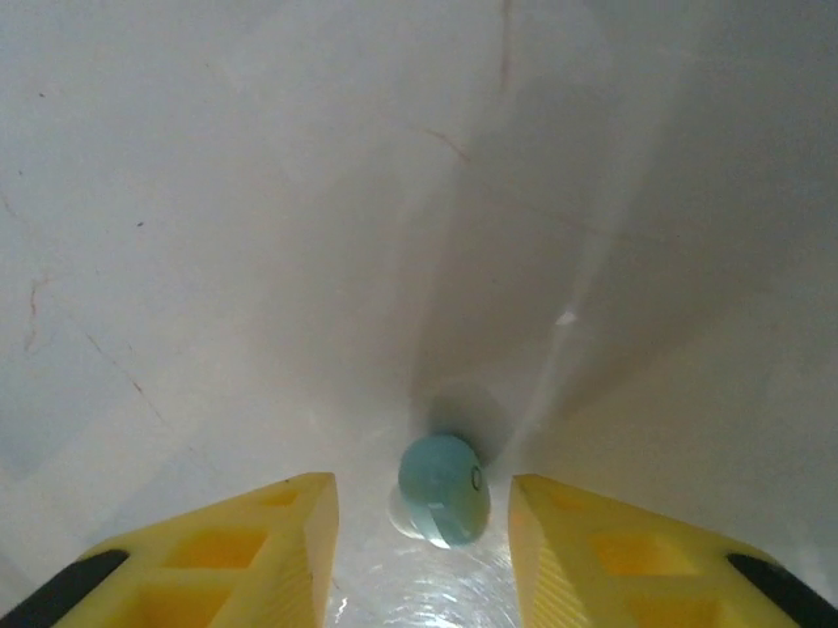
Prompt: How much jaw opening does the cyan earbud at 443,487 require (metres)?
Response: My estimate is 0.017 meters.

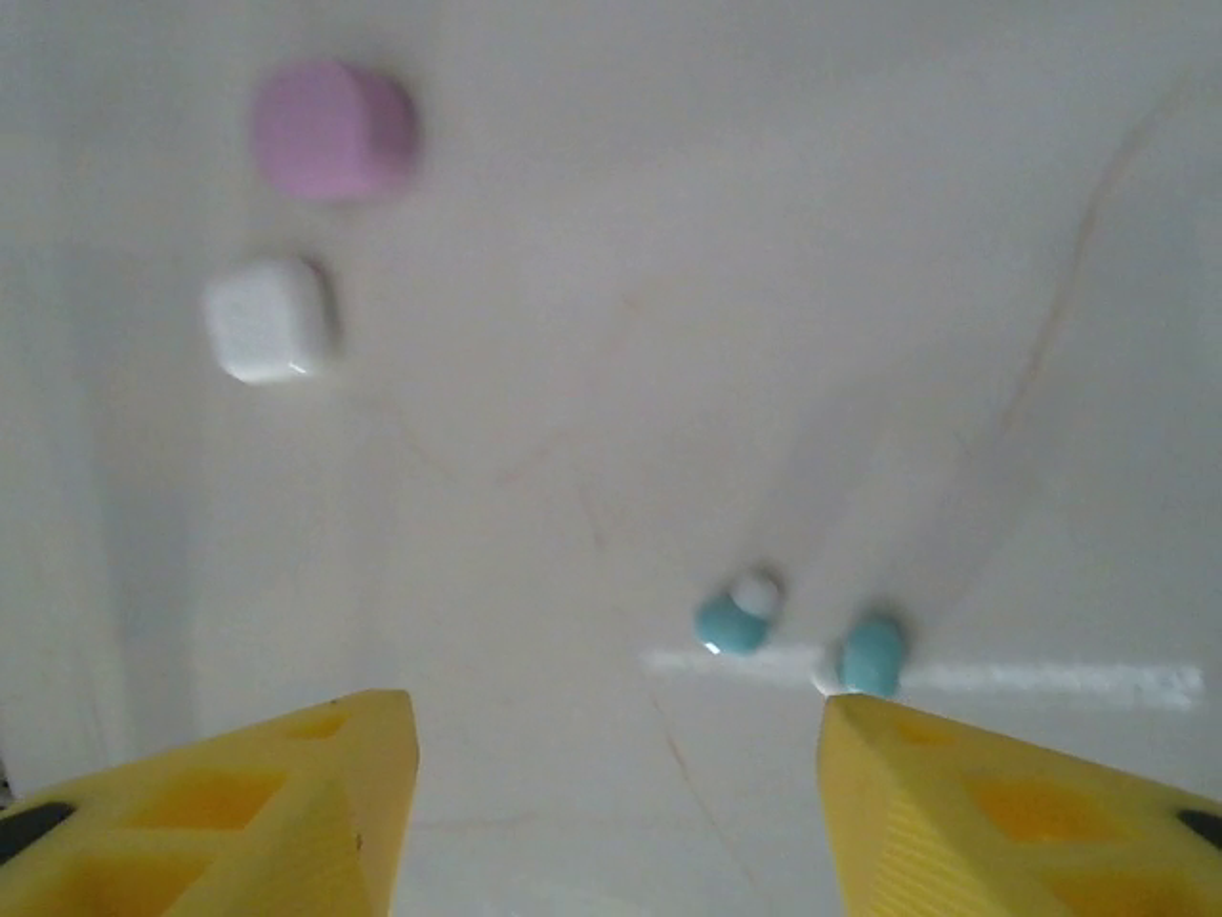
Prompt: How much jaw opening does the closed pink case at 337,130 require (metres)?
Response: My estimate is 0.042 meters.

